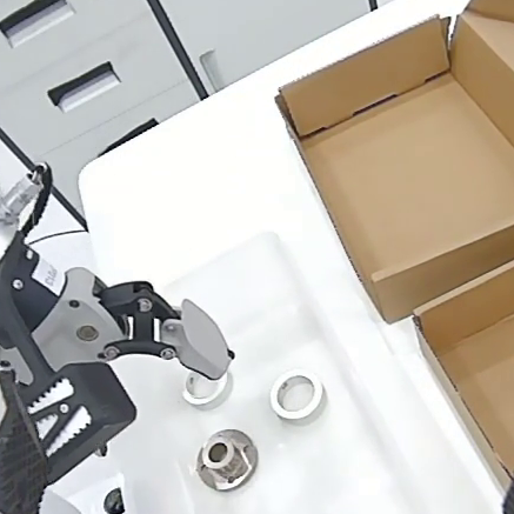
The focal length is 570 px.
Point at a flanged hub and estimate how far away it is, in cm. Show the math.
Location: (225, 459)
Edge pixels: (199, 474), (255, 446)
Size in the image = sqrt((255 - 199)^2 + (474 - 446)^2) = 63 px
Physical size: about 5.5 cm
Distance = focal length * physical size / size in the image = 570 * 5.5 / 63 = 49.8 cm
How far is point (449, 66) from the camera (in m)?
0.683
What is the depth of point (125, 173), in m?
0.784
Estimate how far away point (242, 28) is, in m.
0.993
